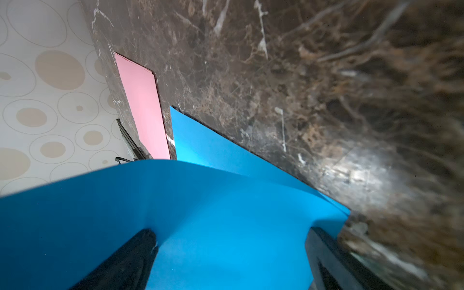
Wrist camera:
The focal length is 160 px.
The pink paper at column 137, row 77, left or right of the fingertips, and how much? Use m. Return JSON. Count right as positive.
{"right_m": -0.145}
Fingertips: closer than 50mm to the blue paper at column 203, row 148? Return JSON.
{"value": false}
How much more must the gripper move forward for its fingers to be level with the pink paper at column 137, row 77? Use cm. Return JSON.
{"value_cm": 20.3}
